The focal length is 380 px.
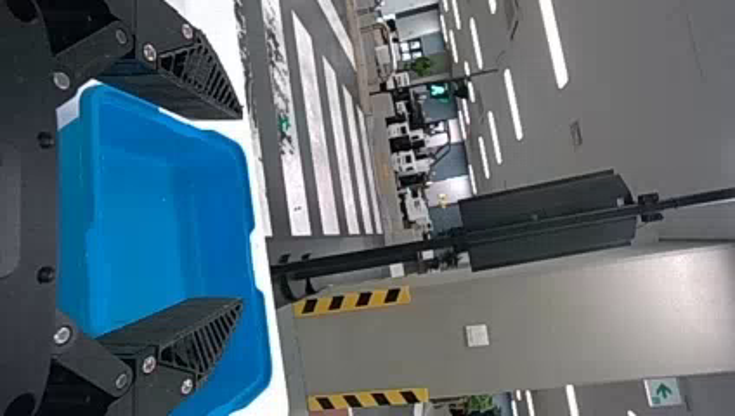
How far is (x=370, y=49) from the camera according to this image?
23.854 ft

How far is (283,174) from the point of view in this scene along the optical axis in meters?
2.779

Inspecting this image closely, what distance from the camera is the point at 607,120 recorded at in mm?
3448

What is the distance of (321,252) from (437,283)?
124.9cm

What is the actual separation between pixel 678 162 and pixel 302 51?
3.314 meters

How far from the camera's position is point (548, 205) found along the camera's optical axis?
1.661 meters

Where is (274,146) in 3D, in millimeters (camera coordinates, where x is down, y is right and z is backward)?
(-432, -711, -2716)

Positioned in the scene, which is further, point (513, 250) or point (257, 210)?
point (513, 250)

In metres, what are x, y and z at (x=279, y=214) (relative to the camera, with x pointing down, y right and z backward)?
(0.054, -0.650, -2.621)

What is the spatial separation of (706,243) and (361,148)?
4.688 metres

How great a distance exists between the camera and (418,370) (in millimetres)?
2370

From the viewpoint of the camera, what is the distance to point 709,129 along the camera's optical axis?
2.252 metres

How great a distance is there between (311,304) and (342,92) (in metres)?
3.629

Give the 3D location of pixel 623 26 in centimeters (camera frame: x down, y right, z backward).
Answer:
(-142.8, 198.4, -296.3)

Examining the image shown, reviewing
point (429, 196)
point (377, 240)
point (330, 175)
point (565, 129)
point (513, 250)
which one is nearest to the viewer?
point (513, 250)

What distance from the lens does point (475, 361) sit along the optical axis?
7.580 ft

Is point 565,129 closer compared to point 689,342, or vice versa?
point 689,342

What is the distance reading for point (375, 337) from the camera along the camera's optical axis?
8.012 ft

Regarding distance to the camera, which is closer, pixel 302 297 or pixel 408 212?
pixel 302 297

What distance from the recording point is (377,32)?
23.764 feet

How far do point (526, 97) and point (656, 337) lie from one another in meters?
4.397

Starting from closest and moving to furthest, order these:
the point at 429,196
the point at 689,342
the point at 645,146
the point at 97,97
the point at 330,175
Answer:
the point at 97,97
the point at 689,342
the point at 645,146
the point at 330,175
the point at 429,196

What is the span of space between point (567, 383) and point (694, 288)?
0.890 m
